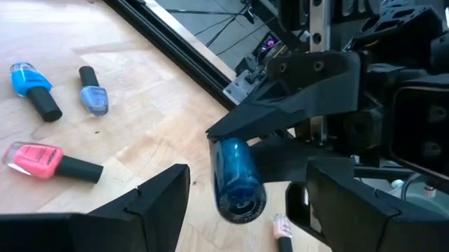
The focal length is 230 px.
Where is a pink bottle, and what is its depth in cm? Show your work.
Pixel: (42, 159)
Opposite edges: (50, 177), (56, 146)
Span in the image = √((56 - 50)² + (177 - 146)²) = 32 px
Real span ≈ 2.4 cm
Distance = focal length × real span / span in the image = 230 × 2.4 / 32 = 17.2 cm
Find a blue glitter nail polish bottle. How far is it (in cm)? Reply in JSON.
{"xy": [236, 178], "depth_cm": 8.4}
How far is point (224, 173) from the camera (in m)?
0.09
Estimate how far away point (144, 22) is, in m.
0.40
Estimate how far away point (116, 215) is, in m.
0.06
